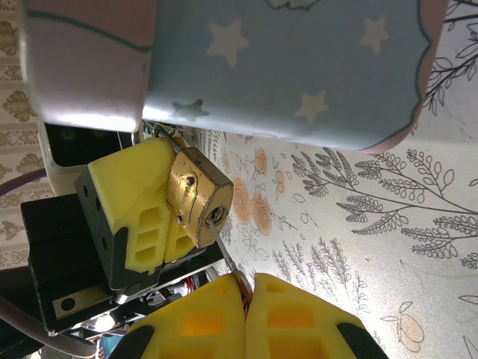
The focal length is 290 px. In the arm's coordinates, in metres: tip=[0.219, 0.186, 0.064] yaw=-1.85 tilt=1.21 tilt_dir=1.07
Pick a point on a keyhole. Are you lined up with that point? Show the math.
Keyhole: pixel (215, 215)
Going straight down, the gripper lands at: (377, 257)
Offset right in the picture: about -0.021 m
Offset up in the picture: about 0.019 m
Picture right, in the arm's axes = (cos(yaw), sin(yaw)) = (cos(-1.85), sin(-1.85)) = (-0.276, -0.961)
Picture up, in the arm's axes = (-sin(yaw), cos(yaw)) = (0.961, -0.276)
Move = offset right * picture right + offset up * picture up = -0.021 * (-0.276, -0.961) + 0.019 * (0.961, -0.276) = (0.024, 0.015) m
Goal = tip + move = (0.219, 0.186) + (0.024, 0.015) = (0.243, 0.201) m
Length of the move = sqrt(0.024^2 + 0.015^2) = 0.028 m
Lined up (within 0.02 m)? 0.028 >= 0.02, so no
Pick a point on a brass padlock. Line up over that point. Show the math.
Brass padlock: pixel (196, 194)
Going straight down, the gripper lands at: (377, 257)
Offset right in the picture: about -0.023 m
Offset up in the picture: about 0.028 m
Picture right, in the arm's axes = (cos(yaw), sin(yaw)) = (cos(-1.85), sin(-1.85)) = (-0.276, -0.961)
Picture up, in the arm's axes = (-sin(yaw), cos(yaw)) = (0.961, -0.276)
Move = offset right * picture right + offset up * picture up = -0.023 * (-0.276, -0.961) + 0.028 * (0.961, -0.276) = (0.033, 0.014) m
Goal = tip + move = (0.219, 0.186) + (0.033, 0.014) = (0.252, 0.200) m
Length of the move = sqrt(0.033^2 + 0.014^2) = 0.036 m
Already lined up (within 0.02 m)? 0.036 >= 0.02, so no
